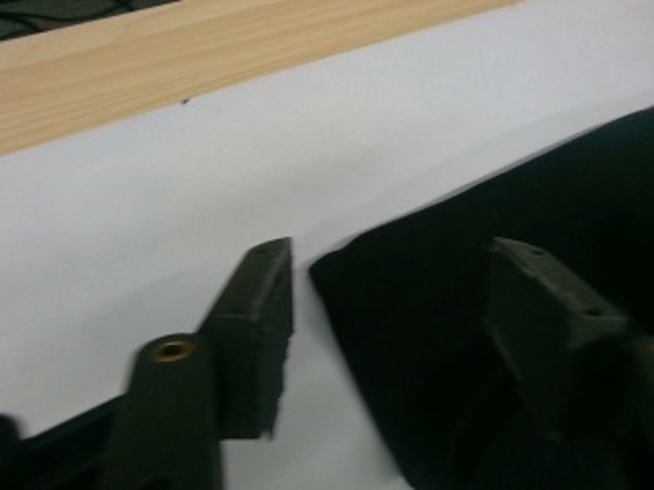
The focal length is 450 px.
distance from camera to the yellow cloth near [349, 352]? This photo doesn't show any yellow cloth.
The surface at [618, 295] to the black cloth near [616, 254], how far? 1.9 cm
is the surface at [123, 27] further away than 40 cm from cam no
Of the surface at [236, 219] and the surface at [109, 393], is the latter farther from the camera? no
